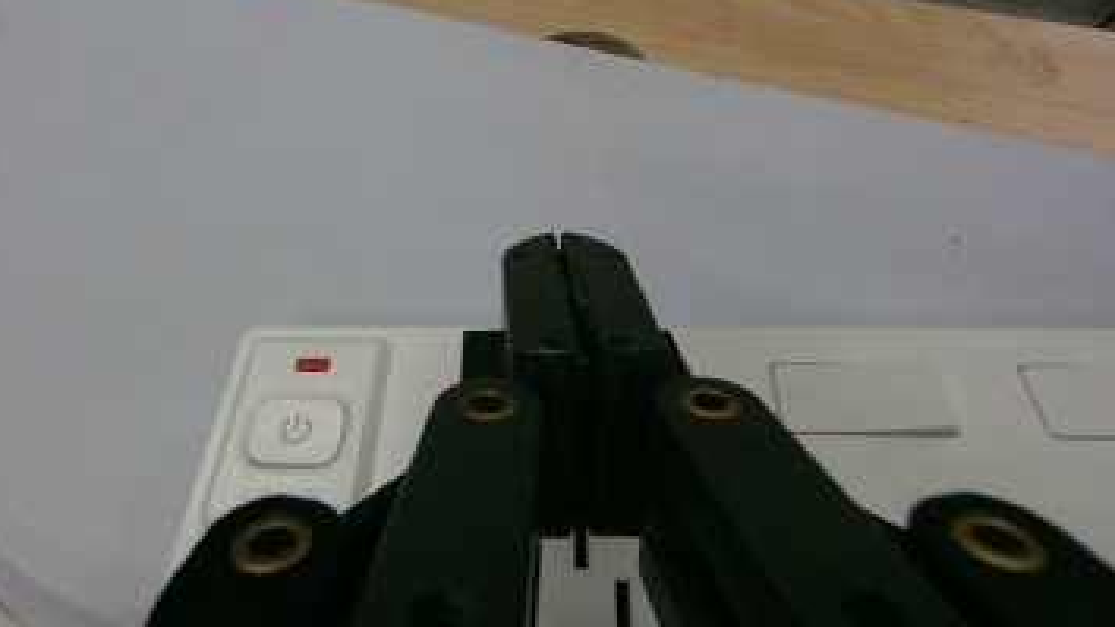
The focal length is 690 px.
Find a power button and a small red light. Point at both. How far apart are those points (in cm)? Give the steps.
Power button: pixel (294, 439), depth ≈ 12.5 cm
Small red light: pixel (313, 363), depth ≈ 13.4 cm
Gap in the image plane ≈ 1.2 cm
Depth gap = 13.4 - 12.5 = 0.9 cm
Straight-line distance = √(gap in the image plane² + depth gap²) = √(1.2² + 0.9²) = 1.5 cm
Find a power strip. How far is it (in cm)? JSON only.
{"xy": [1018, 414], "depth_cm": 11.8}
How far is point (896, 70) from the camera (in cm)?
24.7
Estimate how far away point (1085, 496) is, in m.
0.109
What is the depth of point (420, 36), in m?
0.247
